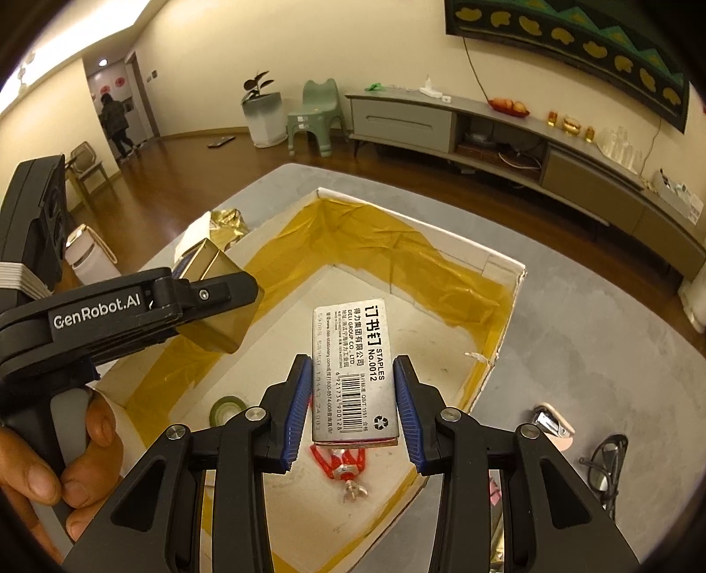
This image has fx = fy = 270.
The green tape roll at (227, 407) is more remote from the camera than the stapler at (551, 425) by 0.06 m.
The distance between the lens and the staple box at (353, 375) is 0.11 m.
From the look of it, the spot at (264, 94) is 1.80 m from the camera.
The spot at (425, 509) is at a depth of 0.18 m.
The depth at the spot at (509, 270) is 0.19 m.
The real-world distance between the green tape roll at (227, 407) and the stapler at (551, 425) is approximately 0.33 m.
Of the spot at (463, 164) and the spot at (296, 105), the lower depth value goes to the spot at (463, 164).
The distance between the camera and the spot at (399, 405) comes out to 0.10 m.
